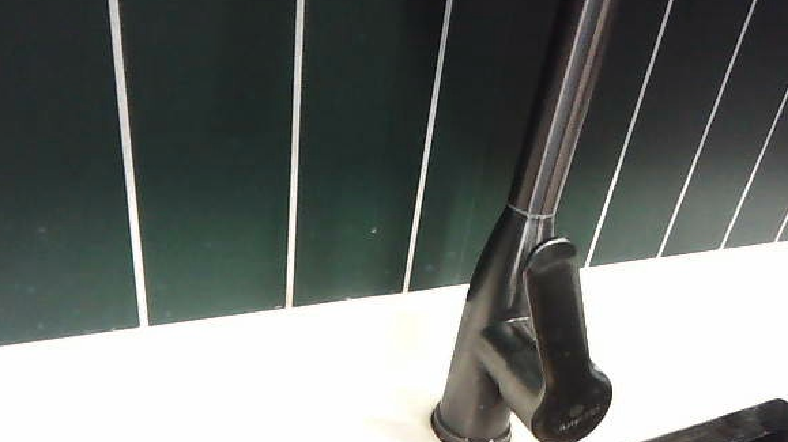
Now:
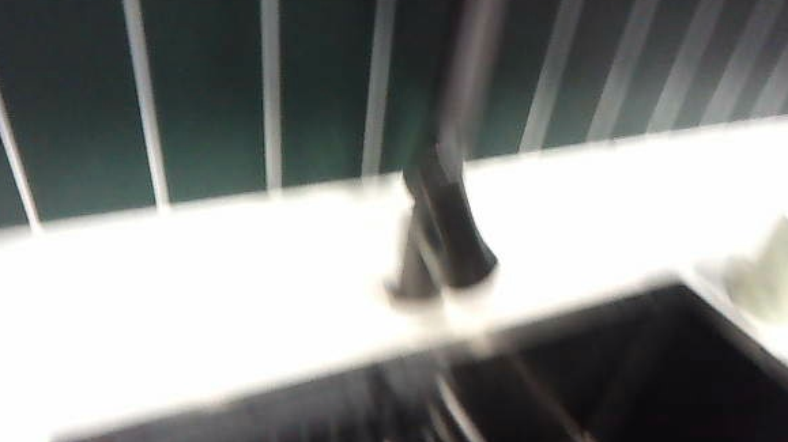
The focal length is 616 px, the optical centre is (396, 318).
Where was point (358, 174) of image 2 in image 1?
[400, 288]
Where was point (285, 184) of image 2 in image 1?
[305, 301]
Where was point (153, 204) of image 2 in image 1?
[134, 325]
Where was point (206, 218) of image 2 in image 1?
[203, 341]
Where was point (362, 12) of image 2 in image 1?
[412, 89]
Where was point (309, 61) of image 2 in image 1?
[345, 146]
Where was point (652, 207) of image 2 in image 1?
[732, 327]
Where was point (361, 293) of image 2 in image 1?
[402, 437]
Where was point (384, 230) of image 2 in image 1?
[424, 355]
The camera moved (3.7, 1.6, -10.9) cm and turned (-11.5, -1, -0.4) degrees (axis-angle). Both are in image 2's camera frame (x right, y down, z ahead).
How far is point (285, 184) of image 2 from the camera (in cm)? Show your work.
In image 1: (305, 301)
Lens distortion: small
Without the rotation = (305, 301) rotated by (11.5, 1, 0.4) degrees = (314, 174)
Shift in x = 314 − 285 = 29 px
Pixels from centre = 314 − 396 = -82 px
Depth = (focal length × move right − pixels from centre × move ahead) / shift = (616 × 3.7 − (-82) × (-10.9)) / 29 = (2279.2 − 893.8) / 29 = 1385.4 / 29 = 47.8 cm
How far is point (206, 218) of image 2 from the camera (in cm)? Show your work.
In image 1: (203, 341)
Lens distortion: small
Without the rotation = (203, 341) rotated by (11.5, 1, 0.4) degrees = (213, 215)
Shift in x = 213 − 206 = 7 px, too small to triangulate
Estimated depth ≈ 45.7 cm
